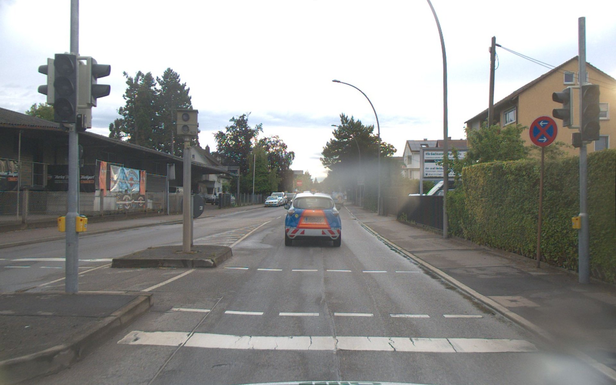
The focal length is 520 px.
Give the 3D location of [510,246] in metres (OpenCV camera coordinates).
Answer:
(4.75, 1.32, 12.47)

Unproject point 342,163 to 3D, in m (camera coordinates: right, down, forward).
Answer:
(4.18, -3.55, 74.46)

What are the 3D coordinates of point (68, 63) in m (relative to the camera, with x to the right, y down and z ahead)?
(-3.17, -1.55, 6.71)

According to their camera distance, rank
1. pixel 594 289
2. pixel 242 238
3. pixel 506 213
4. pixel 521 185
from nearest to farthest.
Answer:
pixel 594 289
pixel 521 185
pixel 506 213
pixel 242 238

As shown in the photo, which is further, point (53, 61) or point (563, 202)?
point (563, 202)

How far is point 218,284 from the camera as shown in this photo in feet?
28.9

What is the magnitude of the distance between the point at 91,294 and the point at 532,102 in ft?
140

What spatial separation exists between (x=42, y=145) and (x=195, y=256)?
22392mm

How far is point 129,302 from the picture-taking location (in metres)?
6.32

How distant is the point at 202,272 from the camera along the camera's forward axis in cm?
1015

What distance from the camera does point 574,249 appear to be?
947cm

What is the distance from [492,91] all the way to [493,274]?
33.0 feet

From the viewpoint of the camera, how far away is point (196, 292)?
26.2ft

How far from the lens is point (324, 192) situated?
48.6 ft

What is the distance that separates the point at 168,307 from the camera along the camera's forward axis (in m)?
6.83

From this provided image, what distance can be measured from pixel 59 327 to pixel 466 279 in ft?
22.2

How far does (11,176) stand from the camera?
23641 mm

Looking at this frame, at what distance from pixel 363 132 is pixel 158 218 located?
48.5m

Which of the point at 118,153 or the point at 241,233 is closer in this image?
the point at 241,233

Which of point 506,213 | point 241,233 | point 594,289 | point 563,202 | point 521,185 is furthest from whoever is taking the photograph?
point 241,233

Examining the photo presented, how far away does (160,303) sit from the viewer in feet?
23.2

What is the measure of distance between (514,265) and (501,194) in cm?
245

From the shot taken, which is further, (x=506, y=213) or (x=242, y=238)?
(x=242, y=238)
